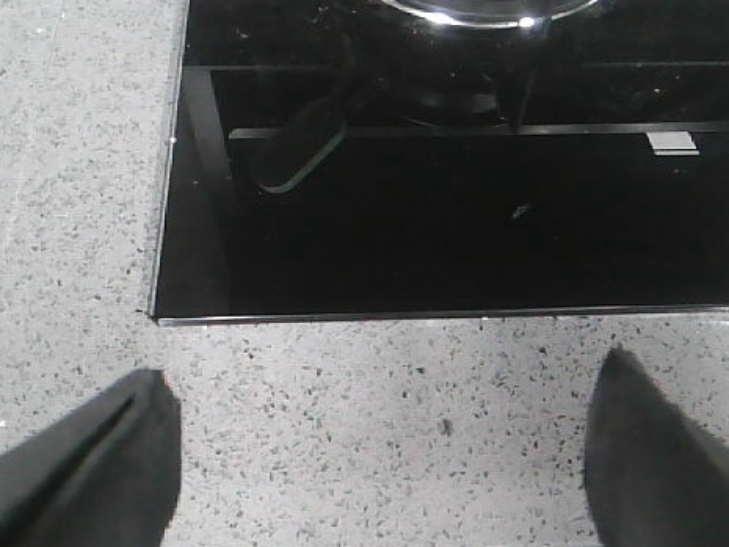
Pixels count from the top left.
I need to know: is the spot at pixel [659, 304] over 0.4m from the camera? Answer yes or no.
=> No.
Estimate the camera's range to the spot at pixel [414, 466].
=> Roughly 0.269m.
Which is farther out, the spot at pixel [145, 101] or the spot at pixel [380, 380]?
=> The spot at pixel [145, 101].
